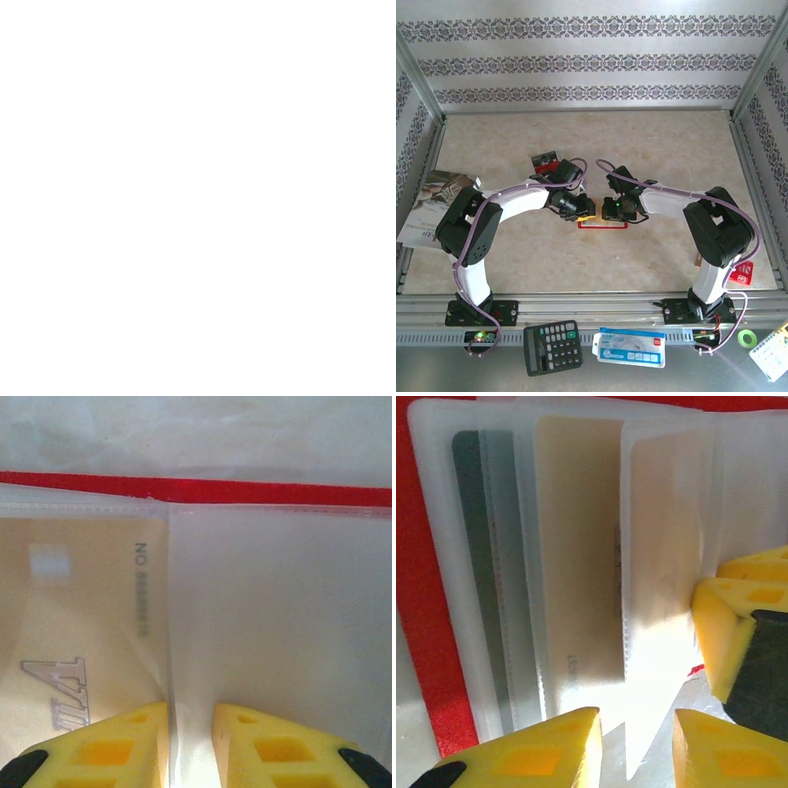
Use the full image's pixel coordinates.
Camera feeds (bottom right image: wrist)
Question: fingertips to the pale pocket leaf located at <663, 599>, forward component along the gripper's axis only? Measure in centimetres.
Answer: 3.8 cm

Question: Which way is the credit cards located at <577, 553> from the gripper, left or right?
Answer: Left

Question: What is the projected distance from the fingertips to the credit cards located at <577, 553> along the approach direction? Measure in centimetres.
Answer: 2.2 cm

